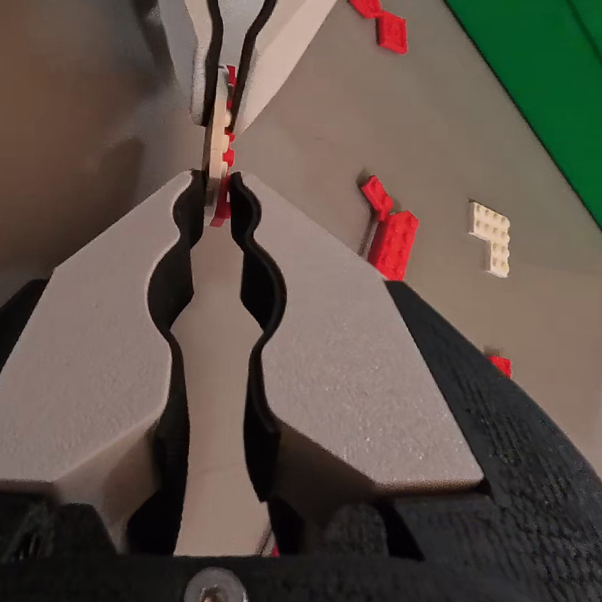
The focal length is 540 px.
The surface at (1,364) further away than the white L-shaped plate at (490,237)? No
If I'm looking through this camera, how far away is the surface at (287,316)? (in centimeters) 9.0 cm
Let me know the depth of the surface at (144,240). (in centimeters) 10.2 cm
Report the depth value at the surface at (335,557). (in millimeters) 60 mm
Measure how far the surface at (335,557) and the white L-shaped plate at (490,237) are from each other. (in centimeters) 25.8 cm
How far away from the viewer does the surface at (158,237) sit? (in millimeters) 103 mm
